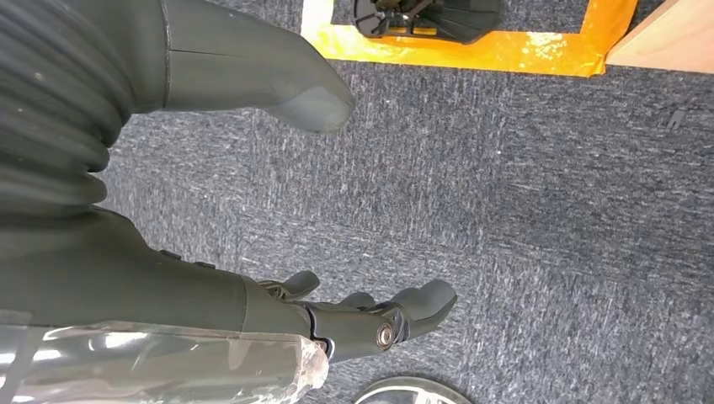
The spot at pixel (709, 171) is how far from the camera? That's 0.495 meters.
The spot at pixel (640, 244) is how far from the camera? That's 0.534 meters.
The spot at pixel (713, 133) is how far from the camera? That's 0.487 meters.
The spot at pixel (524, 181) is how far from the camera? That's 0.576 meters.
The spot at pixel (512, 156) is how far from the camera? That's 0.577 meters.
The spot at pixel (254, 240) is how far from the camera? That's 0.769 meters.
